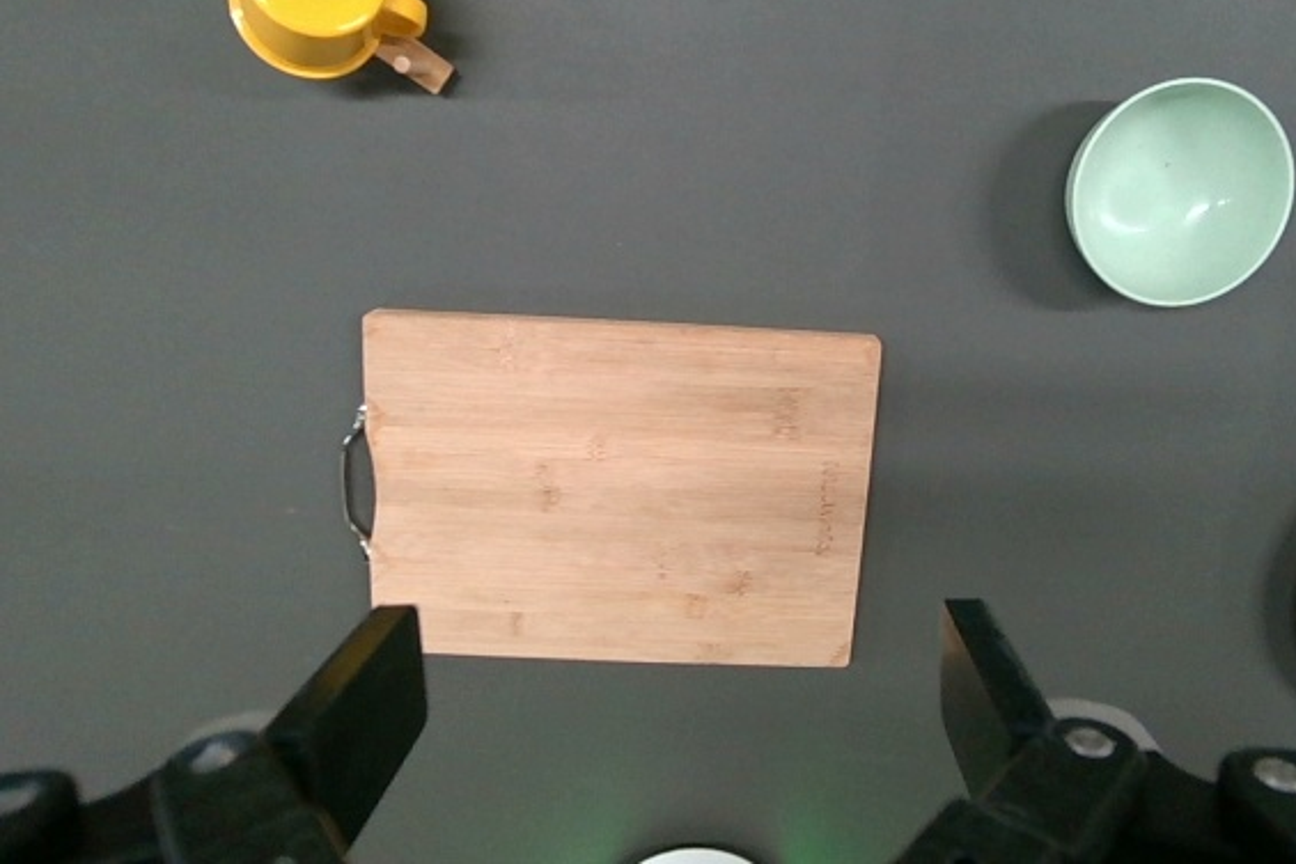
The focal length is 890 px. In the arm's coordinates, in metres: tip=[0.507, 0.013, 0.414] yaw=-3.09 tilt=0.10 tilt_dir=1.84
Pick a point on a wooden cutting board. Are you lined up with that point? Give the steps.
Wooden cutting board: pixel (613, 491)
Where the gripper would land: (710, 297)
Gap right in the picture ≈ -0.068 m
Gap up in the picture ≈ -0.129 m
Picture right, in the arm's axes = (cos(yaw), sin(yaw)) = (cos(-3.09), sin(-3.09)) = (-0.999, -0.052)
Picture up, in the arm's axes = (-sin(yaw), cos(yaw)) = (0.052, -0.999)
Move = gap right · picture right + gap up · picture up = -0.068 · (-0.999, -0.052) + (-0.129) · (0.052, -0.999) = (0.061, 0.132) m
Goal = tip + move = (0.507, 0.013) + (0.061, 0.132) = (0.568, 0.145) m
Length of the move = √(0.061² + 0.132²) = 0.145 m
Lined up (within 0.02 m)? 0.145 ≥ 0.02, so no
